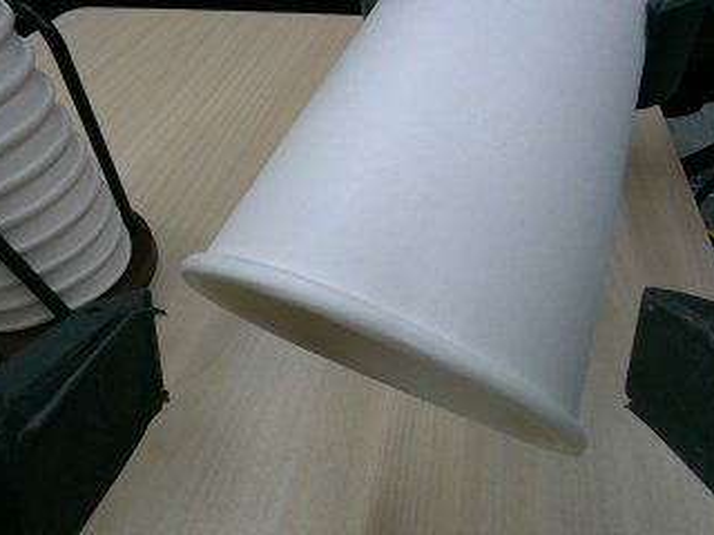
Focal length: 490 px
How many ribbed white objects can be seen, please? There is one ribbed white object, at the left edge.
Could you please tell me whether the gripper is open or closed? The gripper is open, with its dark jaws set wide apart.
I'd like to know which is nearer the camera: pixel (94, 360) or pixel (668, 177). pixel (94, 360)
please estimate depth for pixel (476, 377)
Report lengths in cm. Round it. Number only. 6
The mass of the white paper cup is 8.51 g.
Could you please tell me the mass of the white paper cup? 8.51 g
dist the white paper cup seen at (440, 201) to pixel (94, 360)? Report lengths in cm. Round it. Number only. 5
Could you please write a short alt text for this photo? A white paper cup is tilted with its rim downward above a light wood-grain table, beside a ribbed white object with a black frame.
Need depth of pixel (384, 85) from the camera. Report lengths in cm. Round it. Number only. 8
